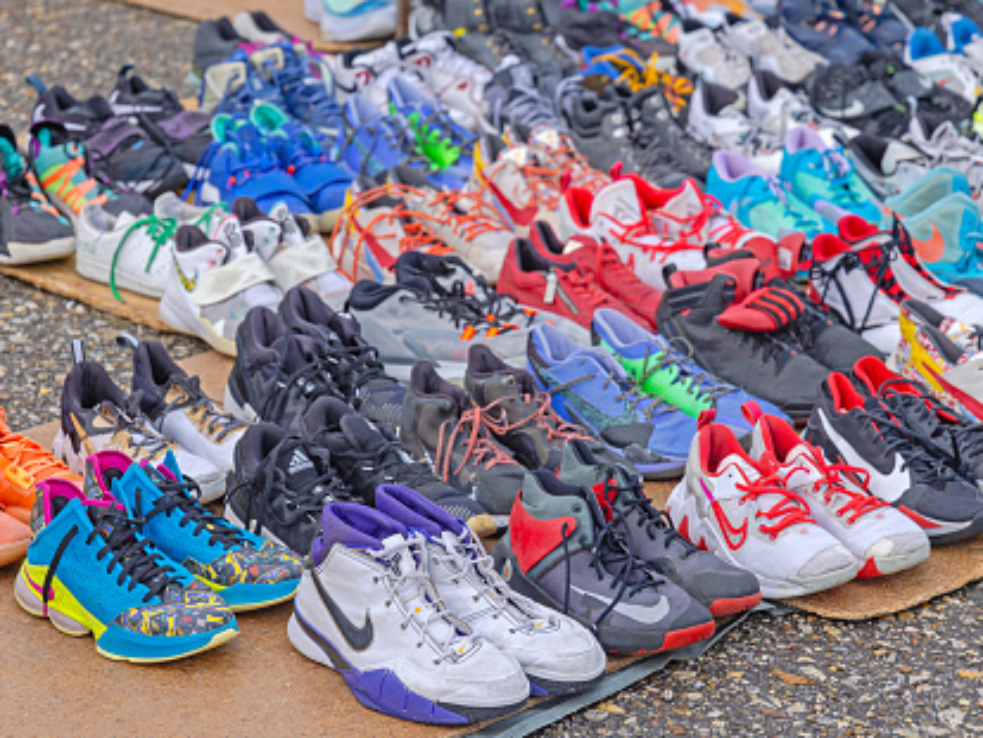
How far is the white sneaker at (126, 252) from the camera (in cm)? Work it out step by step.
Edge pixels: (75, 227), (178, 227)
True span across the line of sight ~ 31.1 cm
Span in the image = 178 - 75 = 103 px
Focal length ~ 1390 px
Distance from the camera = focal length * true span / span in the image = 1390 * 31.1 / 103 = 419.7 cm
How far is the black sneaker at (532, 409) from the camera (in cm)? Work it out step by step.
Edge pixels: (481, 344), (615, 463)
True span across the line of sight ~ 40.3 cm
Span in the image = sqrt((615 - 481)**2 + (463 - 344)**2) = 179 px
Distance from the camera = focal length * true span / span in the image = 1390 * 40.3 / 179 = 312.9 cm
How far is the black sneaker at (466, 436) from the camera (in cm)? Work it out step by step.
Edge pixels: (406, 392), (518, 491)
True span across the line of sight ~ 32.9 cm
Span in the image = sqrt((518 - 406)**2 + (491 - 392)**2) = 149 px
Distance from the camera = focal length * true span / span in the image = 1390 * 32.9 / 149 = 306.9 cm
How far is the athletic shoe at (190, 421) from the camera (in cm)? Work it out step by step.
Edge pixels: (117, 339), (235, 446)
True span across the line of sight ~ 36.6 cm
Span in the image = sqrt((235 - 117)**2 + (446 - 339)**2) = 159 px
Distance from the camera = focal length * true span / span in the image = 1390 * 36.6 / 159 = 320.0 cm
